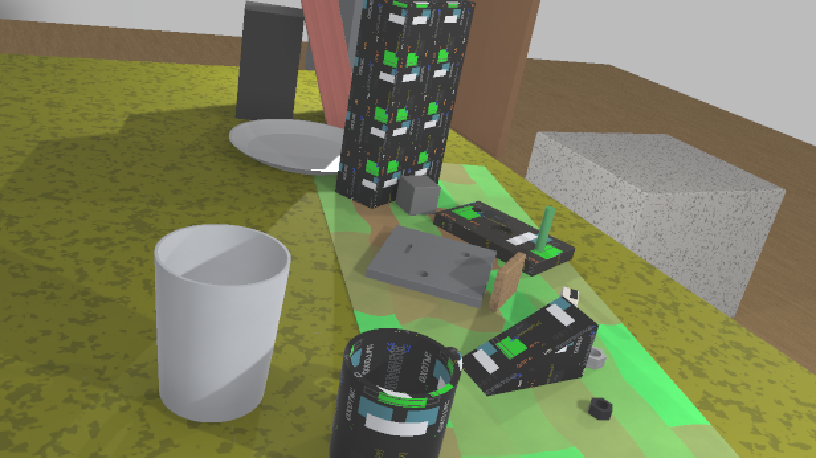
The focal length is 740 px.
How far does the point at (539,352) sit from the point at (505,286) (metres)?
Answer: 0.106 m.
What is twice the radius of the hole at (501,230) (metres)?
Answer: 0.027 m.
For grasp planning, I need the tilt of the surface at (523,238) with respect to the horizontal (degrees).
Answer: 0°.
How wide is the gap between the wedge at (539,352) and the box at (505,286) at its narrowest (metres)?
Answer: 0.057 m.
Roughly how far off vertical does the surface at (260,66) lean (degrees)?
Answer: 0°.
